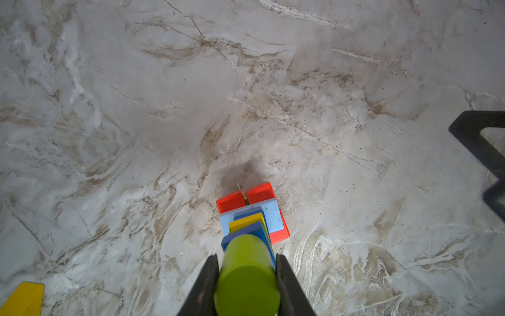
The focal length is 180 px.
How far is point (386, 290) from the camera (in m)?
0.240
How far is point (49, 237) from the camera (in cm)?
23.4
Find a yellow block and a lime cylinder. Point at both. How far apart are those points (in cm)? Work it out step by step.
Yellow block: at (239, 224), depth ≈ 15.0 cm
Lime cylinder: at (246, 294), depth ≈ 7.9 cm
Offset across the image ≈ 1.0 cm
Depth offset = 15.0 − 7.9 = 7.1 cm
Total distance = √(offset across the image² + depth offset²) = √(1.0² + 7.1²) = 7.2 cm
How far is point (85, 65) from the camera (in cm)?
24.3
